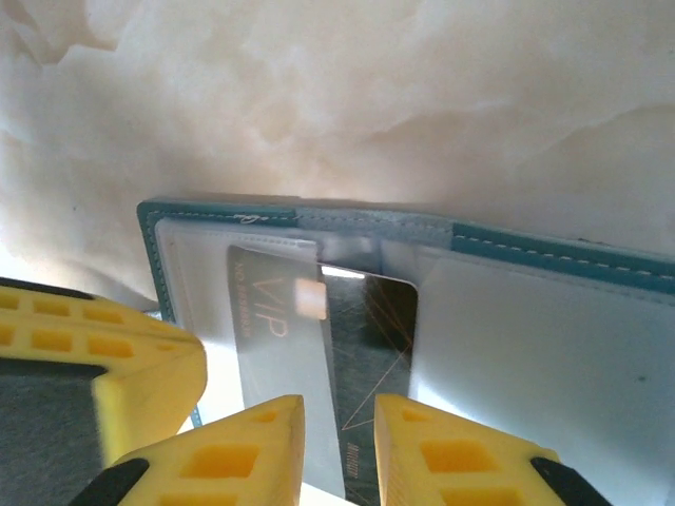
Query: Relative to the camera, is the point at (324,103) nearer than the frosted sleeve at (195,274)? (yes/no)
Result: yes
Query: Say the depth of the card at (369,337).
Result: 10.8 cm
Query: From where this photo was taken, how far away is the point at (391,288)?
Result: 10.1 cm
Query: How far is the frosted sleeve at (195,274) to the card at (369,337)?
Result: 5.9 cm
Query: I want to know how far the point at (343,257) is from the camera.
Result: 10.4 cm
